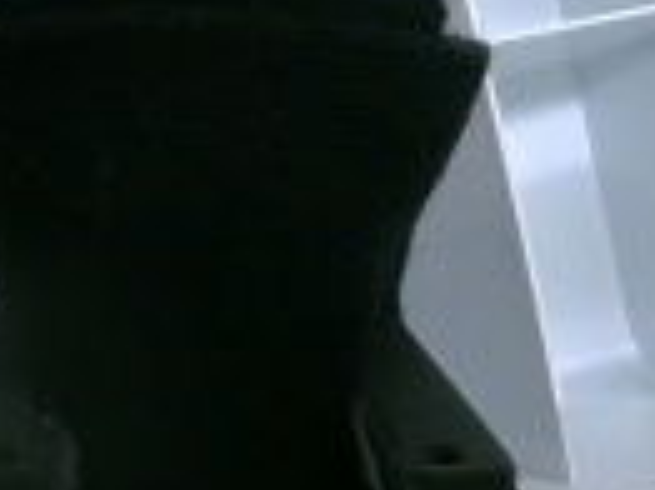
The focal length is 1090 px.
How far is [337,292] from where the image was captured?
0.087m

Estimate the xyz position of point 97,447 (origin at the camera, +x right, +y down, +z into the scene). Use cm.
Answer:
(-1.8, 1.6, 8.5)

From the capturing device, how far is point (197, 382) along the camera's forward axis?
3.32 inches

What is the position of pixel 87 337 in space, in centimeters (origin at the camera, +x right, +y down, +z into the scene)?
(-1.9, 0.7, 8.3)

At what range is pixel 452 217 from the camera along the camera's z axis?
0.687ft

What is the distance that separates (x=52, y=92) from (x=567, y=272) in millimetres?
201

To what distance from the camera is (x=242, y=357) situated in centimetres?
8.5

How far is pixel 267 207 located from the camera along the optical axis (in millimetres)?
82

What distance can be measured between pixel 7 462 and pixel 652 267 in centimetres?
20.6

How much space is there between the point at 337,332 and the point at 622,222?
0.617 ft

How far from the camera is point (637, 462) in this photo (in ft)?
0.668

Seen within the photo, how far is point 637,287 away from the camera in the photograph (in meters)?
0.265

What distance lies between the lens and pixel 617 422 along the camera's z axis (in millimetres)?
231

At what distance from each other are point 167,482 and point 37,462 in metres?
0.013

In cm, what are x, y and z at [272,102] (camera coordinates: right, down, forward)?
(-0.4, -1.0, 8.0)

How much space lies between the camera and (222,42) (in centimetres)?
7.8

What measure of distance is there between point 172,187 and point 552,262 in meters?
0.193
